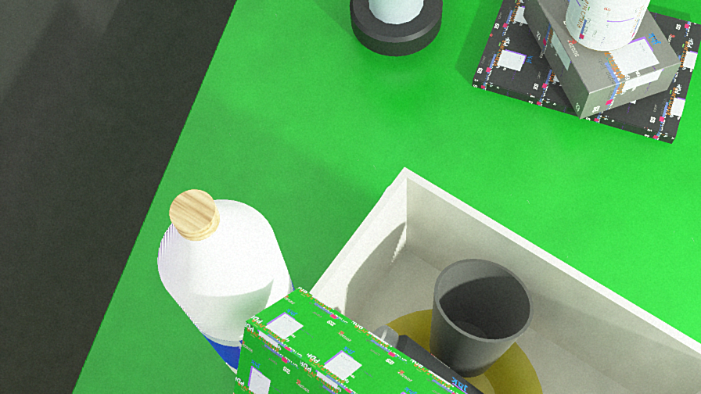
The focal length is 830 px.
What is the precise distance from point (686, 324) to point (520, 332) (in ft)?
0.756

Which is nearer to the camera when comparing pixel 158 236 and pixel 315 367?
pixel 315 367

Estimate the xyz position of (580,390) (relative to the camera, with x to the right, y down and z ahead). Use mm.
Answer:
(215, 181, 774)

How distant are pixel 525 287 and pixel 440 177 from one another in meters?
0.213

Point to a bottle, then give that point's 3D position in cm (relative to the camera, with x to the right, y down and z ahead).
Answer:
(221, 267), at (-8.8, 4.8, 56.4)

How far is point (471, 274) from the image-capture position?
0.717 meters

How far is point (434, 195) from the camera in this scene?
0.686 m

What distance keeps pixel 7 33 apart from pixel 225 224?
47.0cm

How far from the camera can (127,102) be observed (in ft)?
3.908

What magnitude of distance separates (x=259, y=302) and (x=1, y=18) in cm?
47.6

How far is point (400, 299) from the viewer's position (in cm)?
82.2

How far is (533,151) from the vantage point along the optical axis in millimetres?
886

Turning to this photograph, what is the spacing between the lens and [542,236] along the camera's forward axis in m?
0.845

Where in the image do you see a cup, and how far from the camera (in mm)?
(479,313), 742 mm

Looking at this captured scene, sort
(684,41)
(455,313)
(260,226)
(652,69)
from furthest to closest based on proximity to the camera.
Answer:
(684,41) > (652,69) > (455,313) > (260,226)

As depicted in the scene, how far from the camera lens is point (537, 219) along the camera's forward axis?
85.3 cm

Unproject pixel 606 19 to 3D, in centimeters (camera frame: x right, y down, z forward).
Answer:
(24.9, -17.3, 80.5)

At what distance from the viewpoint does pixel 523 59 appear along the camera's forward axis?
91.9 centimetres

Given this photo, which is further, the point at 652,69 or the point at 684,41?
the point at 684,41
